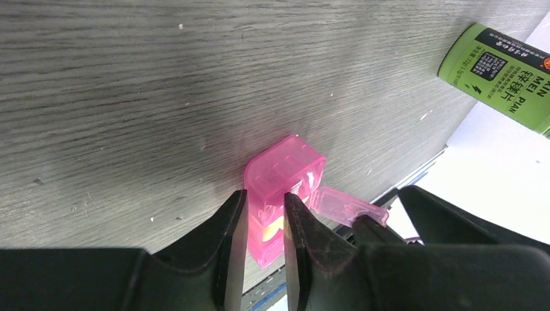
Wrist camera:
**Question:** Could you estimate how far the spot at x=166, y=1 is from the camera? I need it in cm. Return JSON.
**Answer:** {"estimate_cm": 8}

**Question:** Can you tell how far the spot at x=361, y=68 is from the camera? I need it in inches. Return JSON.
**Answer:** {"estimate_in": 7}

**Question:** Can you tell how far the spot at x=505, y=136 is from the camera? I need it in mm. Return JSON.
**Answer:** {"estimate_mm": 583}

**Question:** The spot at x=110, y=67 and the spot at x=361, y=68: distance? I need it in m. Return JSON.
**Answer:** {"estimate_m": 0.13}

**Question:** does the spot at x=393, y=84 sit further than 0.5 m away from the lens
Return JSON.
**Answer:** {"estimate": false}

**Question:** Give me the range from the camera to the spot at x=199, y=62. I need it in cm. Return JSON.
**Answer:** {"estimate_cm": 9}

